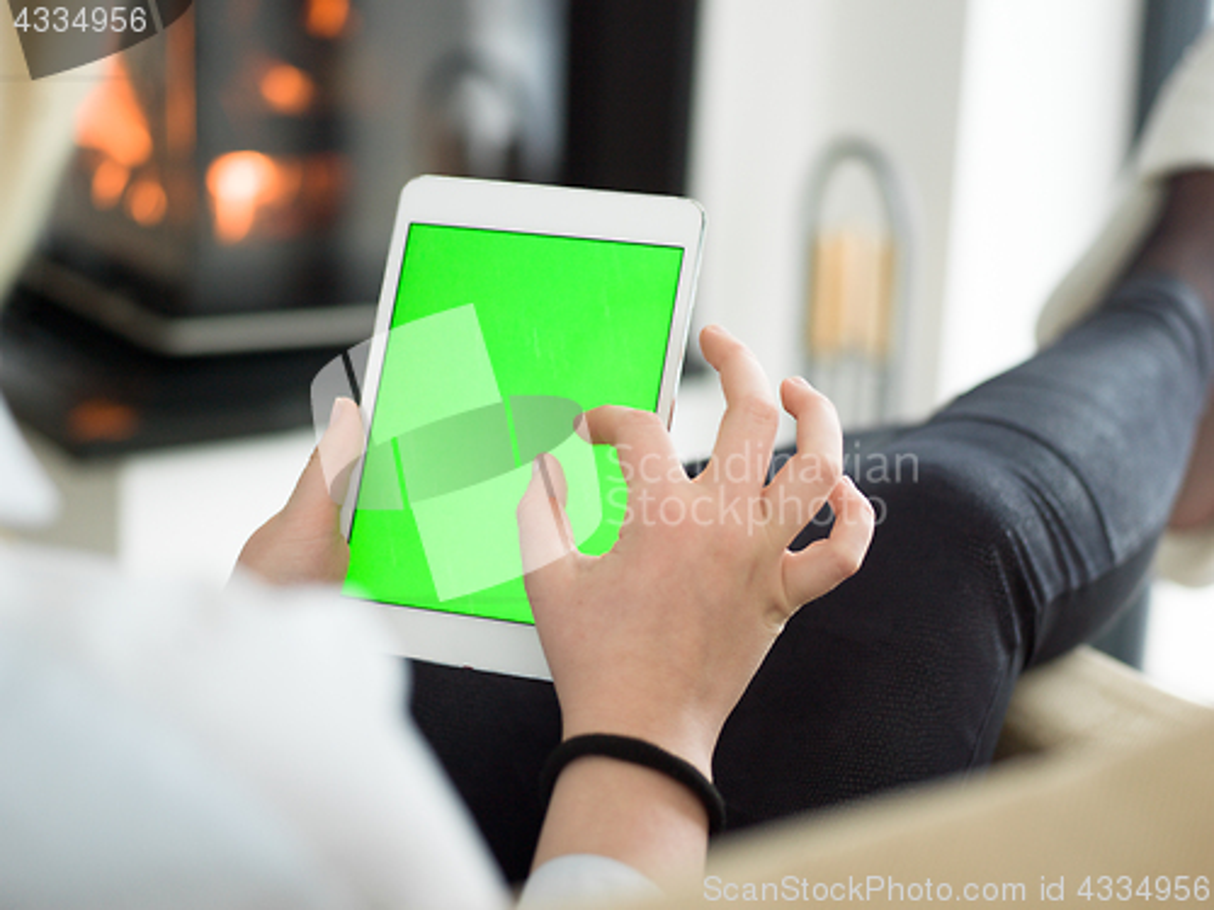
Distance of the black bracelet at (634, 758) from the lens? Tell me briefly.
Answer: Its depth is about 0.559 m.
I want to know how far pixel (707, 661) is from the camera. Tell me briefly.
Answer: Roughly 0.586 m from the viewpoint.
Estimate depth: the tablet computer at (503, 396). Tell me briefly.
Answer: Around 0.729 m.
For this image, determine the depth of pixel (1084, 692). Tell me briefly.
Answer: The camera is 0.803 m from pixel (1084, 692).
